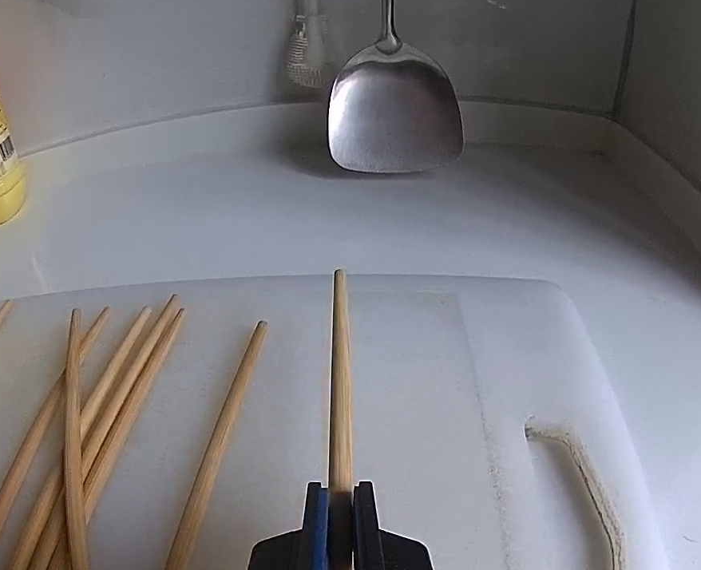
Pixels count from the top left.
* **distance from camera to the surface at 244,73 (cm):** 38.9
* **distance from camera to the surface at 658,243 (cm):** 30.1
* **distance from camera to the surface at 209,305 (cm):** 22.7
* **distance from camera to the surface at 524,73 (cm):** 39.4
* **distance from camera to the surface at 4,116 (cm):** 34.3
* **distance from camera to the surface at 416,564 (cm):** 8.2
